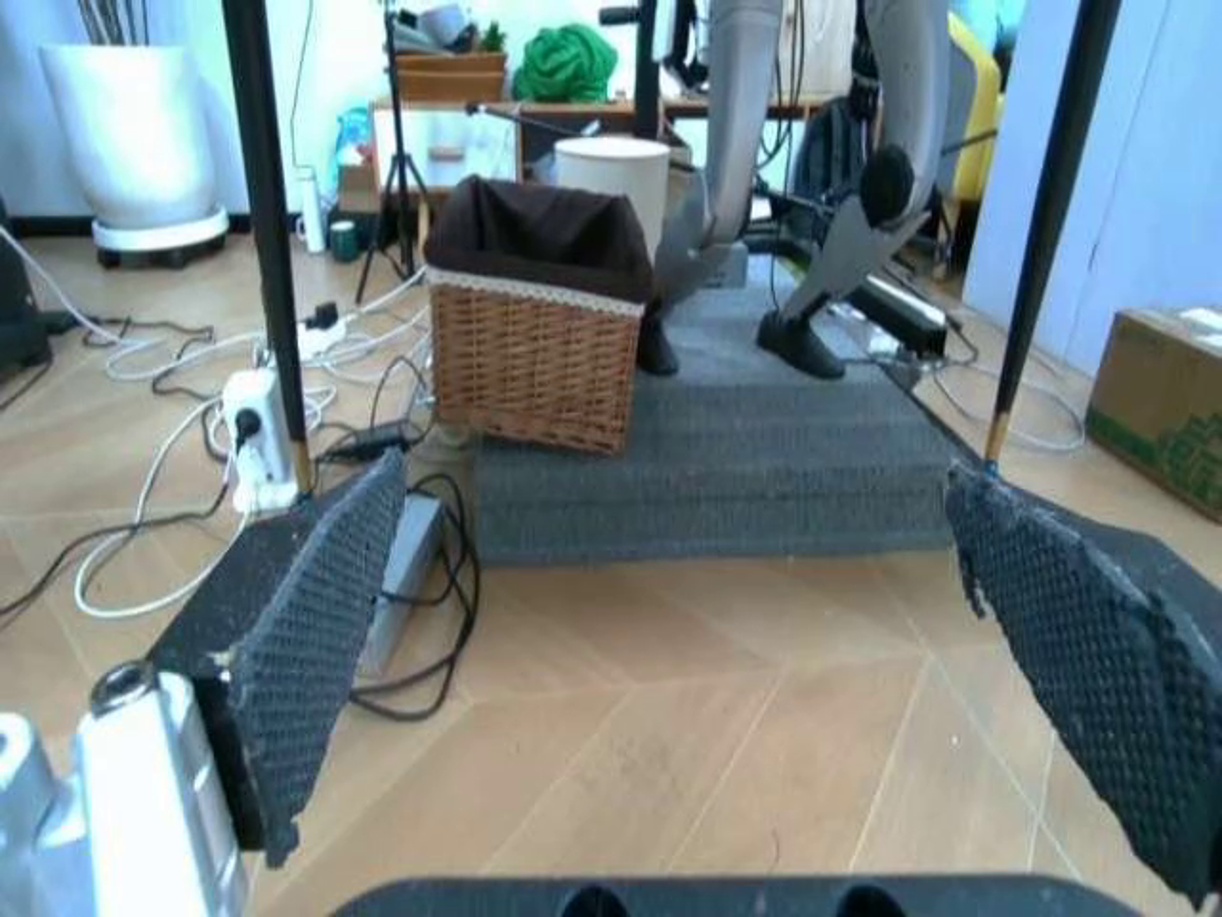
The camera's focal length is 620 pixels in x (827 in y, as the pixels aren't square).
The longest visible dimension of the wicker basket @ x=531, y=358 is 28.5 centimetres.
